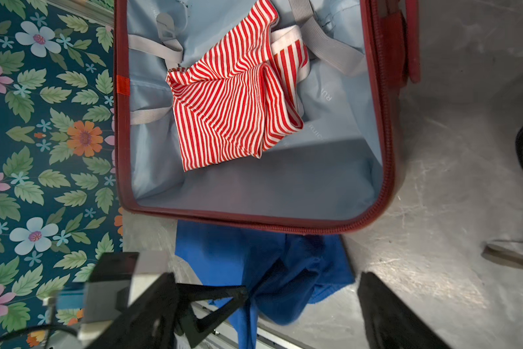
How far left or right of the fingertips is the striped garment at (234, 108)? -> About 0.038 m to the left, I think.
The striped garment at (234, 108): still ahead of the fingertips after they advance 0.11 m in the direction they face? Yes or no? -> Yes.
